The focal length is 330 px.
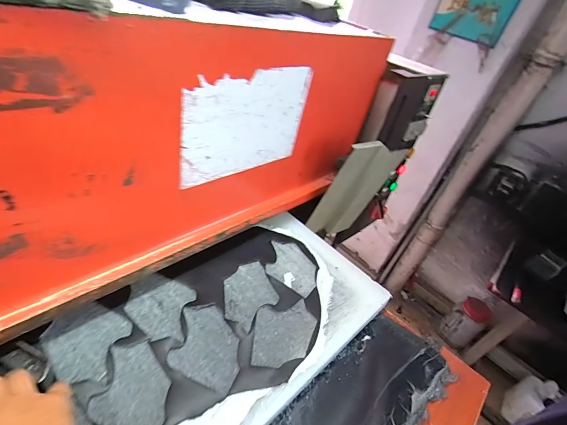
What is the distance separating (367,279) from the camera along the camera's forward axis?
26.10 inches

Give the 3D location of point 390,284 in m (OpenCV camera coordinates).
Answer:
(0.695, 0.469, 2.122)

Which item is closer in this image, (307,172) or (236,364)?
(236,364)

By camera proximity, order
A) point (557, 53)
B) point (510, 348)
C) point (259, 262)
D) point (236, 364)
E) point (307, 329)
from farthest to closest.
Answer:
point (510, 348) → point (557, 53) → point (259, 262) → point (307, 329) → point (236, 364)

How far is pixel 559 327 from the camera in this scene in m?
1.13

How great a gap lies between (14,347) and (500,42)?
149.8 centimetres

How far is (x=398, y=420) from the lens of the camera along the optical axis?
47.5 centimetres

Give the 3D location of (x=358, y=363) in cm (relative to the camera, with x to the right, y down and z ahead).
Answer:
(12.8, 25.7, 55.6)

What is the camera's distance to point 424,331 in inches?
76.74

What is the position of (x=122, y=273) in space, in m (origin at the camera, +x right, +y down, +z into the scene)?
(-0.231, 0.088, 0.468)

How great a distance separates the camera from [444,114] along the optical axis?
4.532ft

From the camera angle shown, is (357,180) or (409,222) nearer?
(357,180)

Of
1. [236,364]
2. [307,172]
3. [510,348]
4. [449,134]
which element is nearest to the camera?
[236,364]

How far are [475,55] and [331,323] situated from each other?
117.9 centimetres

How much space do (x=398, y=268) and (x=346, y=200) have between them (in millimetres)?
1401

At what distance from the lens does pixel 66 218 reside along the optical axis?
37.8cm

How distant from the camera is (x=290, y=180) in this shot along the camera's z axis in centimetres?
68.2

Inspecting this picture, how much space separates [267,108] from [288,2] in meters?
0.22

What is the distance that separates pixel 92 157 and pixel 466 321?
1982 mm

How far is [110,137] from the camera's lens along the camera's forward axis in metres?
0.36

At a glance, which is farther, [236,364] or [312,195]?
[312,195]

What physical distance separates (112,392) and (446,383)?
50.3 cm

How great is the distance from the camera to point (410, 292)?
2.15m
